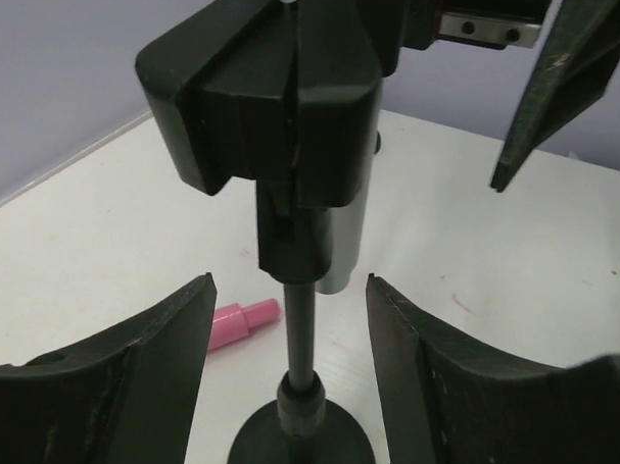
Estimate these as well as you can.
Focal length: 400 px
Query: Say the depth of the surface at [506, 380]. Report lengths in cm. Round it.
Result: Estimated at 4 centimeters.
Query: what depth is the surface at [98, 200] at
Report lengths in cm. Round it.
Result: I'd say 51 centimeters.
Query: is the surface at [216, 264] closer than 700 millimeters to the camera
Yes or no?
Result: yes
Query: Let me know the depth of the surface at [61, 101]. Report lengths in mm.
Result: The camera is 553 millimeters from the surface at [61, 101].
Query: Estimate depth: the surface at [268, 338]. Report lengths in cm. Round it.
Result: It's roughly 37 centimeters from the lens.
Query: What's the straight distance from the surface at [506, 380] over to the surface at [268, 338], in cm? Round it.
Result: I get 34 centimeters.
